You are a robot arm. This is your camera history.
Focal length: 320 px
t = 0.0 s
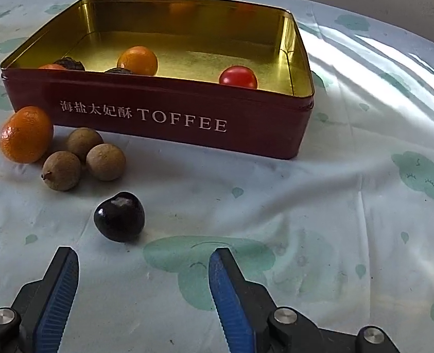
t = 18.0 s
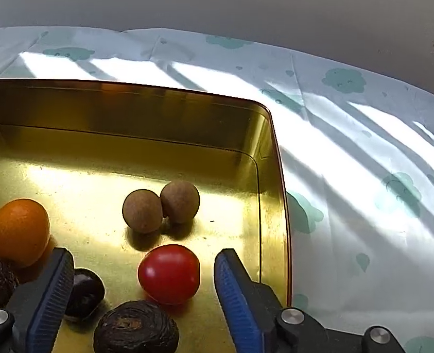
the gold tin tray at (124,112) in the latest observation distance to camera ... 0.222 meters.
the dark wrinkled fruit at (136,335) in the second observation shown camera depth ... 0.116 meters.
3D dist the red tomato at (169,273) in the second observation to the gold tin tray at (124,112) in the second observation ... 0.129 meters.
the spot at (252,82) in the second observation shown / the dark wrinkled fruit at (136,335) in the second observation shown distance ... 0.276 meters.
